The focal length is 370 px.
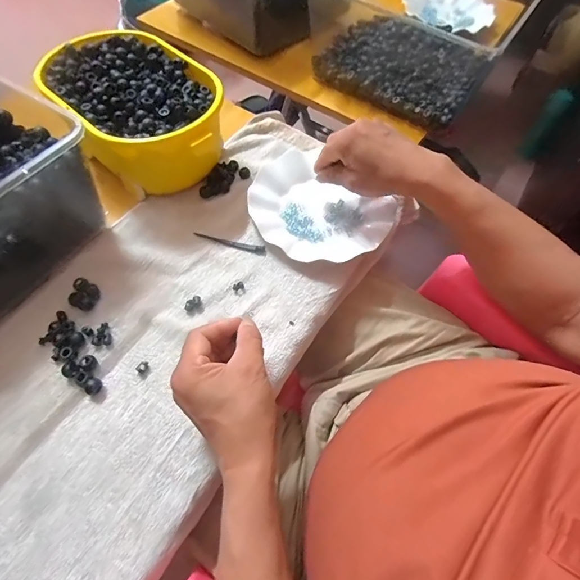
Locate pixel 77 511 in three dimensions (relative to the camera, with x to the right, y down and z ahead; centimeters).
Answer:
(-18.2, 18.9, 31.3)

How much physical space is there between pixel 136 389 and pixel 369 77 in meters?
0.577

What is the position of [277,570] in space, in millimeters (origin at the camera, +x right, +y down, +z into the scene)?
(-9, 193, 252)

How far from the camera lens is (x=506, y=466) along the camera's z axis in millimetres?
237

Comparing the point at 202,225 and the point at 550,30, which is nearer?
the point at 202,225

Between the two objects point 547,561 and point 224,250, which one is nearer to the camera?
point 547,561

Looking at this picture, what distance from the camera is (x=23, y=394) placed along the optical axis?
1.180ft

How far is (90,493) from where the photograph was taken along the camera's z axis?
320 mm

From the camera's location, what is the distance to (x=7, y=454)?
33.6 cm

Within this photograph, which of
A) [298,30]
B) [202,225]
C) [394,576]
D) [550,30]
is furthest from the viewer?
[550,30]

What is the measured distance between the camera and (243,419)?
0.273 metres

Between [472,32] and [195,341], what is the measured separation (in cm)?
93.7

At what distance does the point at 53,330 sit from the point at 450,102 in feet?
2.320

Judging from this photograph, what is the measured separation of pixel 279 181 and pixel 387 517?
39.9cm

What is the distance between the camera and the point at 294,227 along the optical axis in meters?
0.464

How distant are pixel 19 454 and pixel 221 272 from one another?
259 millimetres

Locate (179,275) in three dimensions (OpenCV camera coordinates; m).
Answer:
(-0.130, -0.017, 0.428)

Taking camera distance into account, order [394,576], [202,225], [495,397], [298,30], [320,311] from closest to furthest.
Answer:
[394,576]
[495,397]
[320,311]
[202,225]
[298,30]

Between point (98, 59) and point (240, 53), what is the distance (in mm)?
299

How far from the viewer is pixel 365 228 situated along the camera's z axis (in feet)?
1.523

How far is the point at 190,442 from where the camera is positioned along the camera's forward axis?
1.133 feet

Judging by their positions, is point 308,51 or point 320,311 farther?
point 308,51

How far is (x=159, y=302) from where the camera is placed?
16.22 inches
